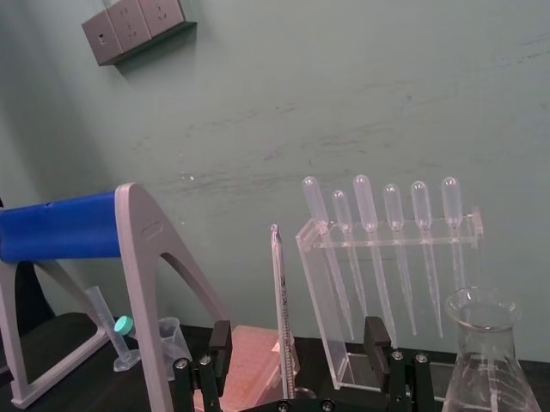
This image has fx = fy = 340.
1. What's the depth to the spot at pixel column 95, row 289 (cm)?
48.7 centimetres
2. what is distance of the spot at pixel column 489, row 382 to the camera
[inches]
9.0 inches
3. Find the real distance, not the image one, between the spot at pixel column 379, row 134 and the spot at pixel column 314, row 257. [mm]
325 millimetres
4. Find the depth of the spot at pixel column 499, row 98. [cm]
48.6 centimetres
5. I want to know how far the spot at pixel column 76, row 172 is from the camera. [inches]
38.6 inches
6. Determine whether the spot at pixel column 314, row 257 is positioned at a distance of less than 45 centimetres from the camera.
yes
